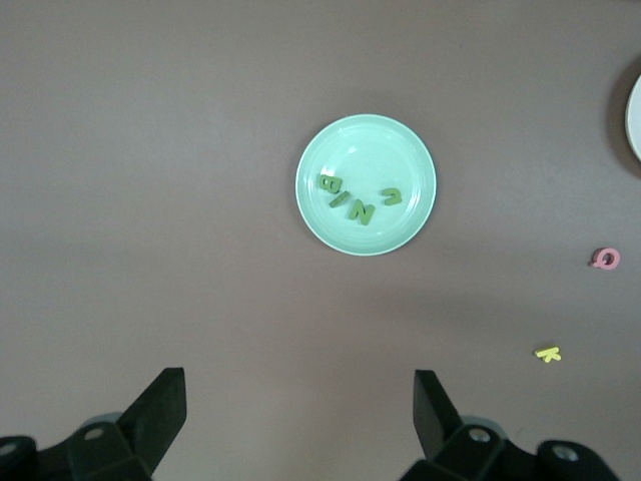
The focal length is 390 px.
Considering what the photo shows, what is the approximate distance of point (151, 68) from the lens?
567mm

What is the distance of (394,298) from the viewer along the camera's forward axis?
602 mm

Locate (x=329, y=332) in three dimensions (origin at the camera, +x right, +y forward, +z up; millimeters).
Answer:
(8, 614, -138)

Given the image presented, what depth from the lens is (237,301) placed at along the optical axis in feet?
2.01

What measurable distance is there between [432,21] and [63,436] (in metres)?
0.89

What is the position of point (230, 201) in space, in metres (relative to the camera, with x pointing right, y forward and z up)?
(-0.141, 0.591, 0.065)

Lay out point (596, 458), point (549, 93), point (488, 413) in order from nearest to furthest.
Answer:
point (596, 458) → point (549, 93) → point (488, 413)

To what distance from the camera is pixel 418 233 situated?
586mm

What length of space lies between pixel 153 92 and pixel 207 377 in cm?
45.1

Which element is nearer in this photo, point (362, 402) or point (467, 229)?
point (467, 229)

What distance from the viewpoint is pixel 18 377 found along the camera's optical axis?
64.8 cm

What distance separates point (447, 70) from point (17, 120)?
0.65m

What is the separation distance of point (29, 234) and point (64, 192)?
3.63 inches

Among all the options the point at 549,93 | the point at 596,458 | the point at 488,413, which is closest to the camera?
the point at 596,458

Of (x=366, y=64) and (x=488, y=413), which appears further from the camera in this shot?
(x=488, y=413)

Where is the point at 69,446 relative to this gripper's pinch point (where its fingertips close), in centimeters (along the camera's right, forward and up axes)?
(-5.6, -6.4, 1.0)

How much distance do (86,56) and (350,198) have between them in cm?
44.2

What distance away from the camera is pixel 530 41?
0.54 metres

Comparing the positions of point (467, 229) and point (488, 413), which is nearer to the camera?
point (467, 229)

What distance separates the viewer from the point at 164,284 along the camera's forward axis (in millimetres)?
614

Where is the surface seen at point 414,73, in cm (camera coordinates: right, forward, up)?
(13.0, 55.3, 24.5)

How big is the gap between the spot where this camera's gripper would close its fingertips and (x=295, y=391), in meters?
0.50

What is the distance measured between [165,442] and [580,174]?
2.074ft

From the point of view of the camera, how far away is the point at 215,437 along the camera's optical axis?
650 mm

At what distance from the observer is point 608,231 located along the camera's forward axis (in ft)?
1.88

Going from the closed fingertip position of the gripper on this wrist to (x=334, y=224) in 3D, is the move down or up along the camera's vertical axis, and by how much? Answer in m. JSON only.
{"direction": "up", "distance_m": 0.092}

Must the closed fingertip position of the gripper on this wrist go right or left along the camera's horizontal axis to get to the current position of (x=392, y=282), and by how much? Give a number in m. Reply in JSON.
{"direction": "right", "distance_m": 0.116}
